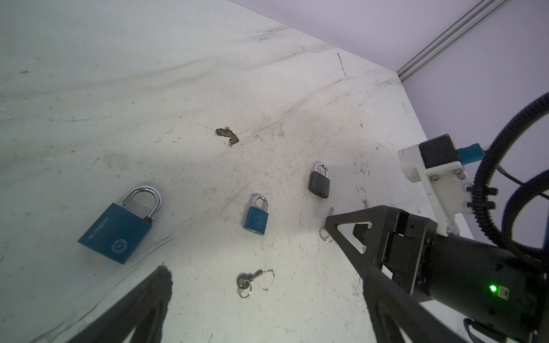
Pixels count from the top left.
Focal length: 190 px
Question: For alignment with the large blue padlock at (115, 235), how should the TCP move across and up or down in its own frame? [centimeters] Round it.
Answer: Left by 13 centimeters, down by 3 centimeters

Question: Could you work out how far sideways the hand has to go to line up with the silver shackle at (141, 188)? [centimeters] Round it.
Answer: Left by 12 centimeters

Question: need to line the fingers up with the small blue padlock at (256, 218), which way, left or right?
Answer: Left

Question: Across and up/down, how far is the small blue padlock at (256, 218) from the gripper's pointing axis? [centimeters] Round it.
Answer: Left by 1 centimeter, down by 6 centimeters

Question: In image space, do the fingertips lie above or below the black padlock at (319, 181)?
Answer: Below

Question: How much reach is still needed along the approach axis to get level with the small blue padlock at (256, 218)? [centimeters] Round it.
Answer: ~11 centimeters

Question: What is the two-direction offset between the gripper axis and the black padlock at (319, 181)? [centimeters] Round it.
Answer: Right by 8 centimeters, down by 6 centimeters

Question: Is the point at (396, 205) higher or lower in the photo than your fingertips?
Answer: Higher

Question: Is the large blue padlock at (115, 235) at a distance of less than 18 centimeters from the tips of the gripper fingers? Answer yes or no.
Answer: Yes

